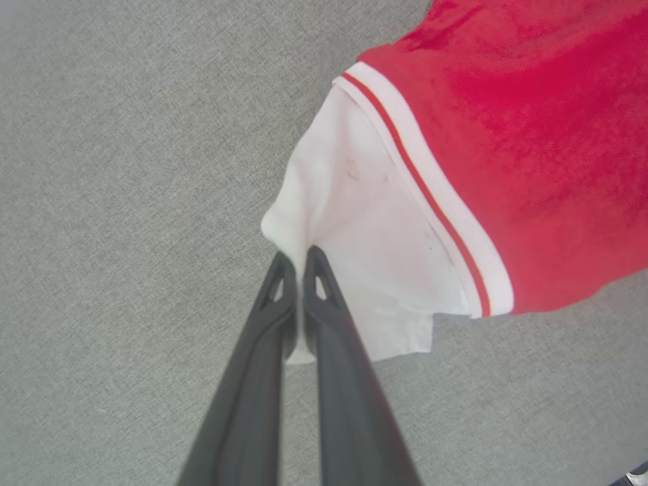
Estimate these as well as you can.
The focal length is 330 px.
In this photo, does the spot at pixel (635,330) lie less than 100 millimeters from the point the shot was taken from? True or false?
false
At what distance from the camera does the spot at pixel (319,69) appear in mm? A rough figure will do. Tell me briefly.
About 179 millimeters from the camera.
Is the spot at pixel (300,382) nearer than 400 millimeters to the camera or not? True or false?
true
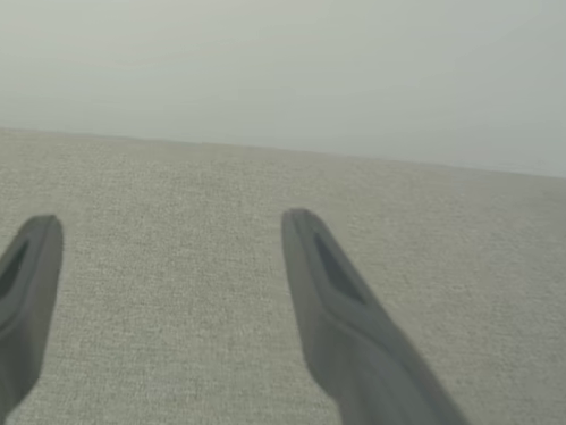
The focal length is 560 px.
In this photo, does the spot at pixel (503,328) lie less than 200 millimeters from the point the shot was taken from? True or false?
false
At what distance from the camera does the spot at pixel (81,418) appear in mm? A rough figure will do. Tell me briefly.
About 226 millimeters from the camera.
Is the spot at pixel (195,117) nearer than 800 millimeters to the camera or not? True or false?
true
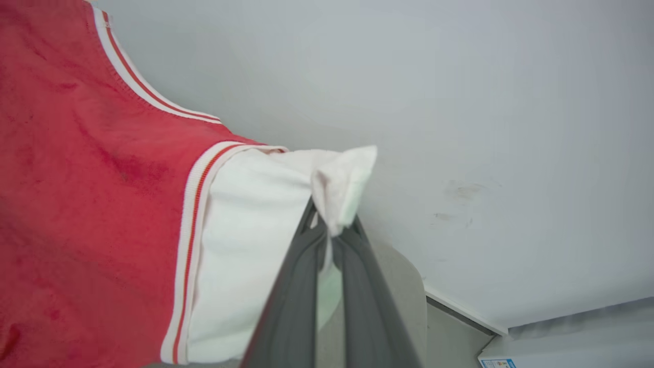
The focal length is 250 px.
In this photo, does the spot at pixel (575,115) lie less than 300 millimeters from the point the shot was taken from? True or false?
false
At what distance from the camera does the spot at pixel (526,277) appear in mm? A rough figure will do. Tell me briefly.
About 643 millimeters from the camera.
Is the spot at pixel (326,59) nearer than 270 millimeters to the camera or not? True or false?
false
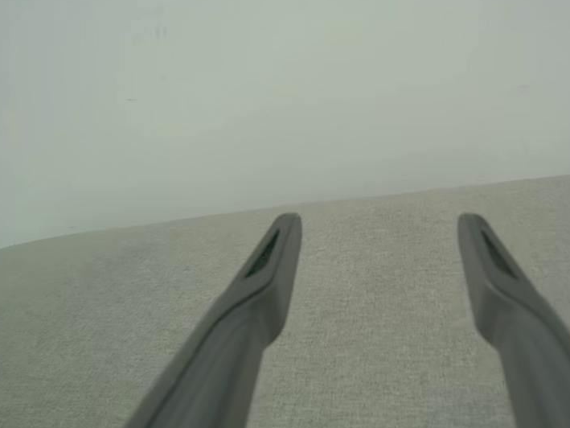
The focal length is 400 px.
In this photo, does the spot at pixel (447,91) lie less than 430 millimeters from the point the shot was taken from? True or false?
false
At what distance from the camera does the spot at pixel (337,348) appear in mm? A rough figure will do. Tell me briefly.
About 281 millimeters from the camera.
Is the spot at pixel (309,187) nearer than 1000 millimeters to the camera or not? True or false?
true
